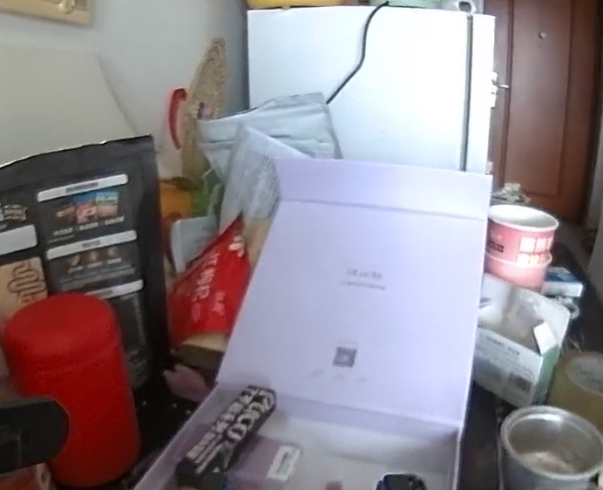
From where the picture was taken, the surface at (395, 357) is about 18 in away.
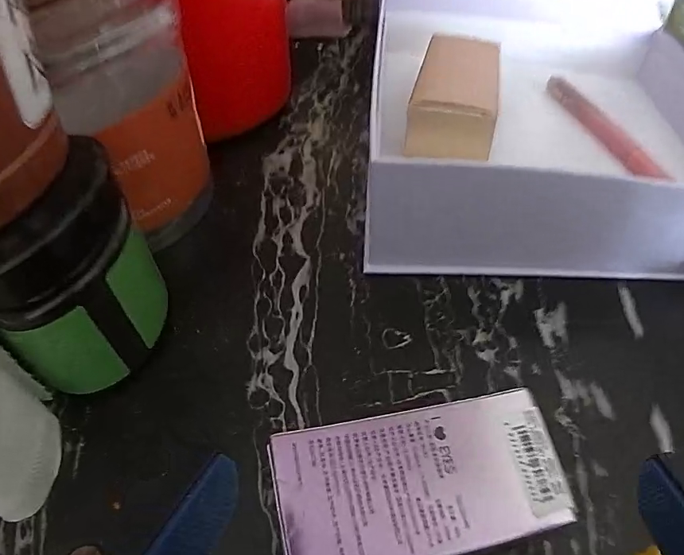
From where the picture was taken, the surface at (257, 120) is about 11 in away.
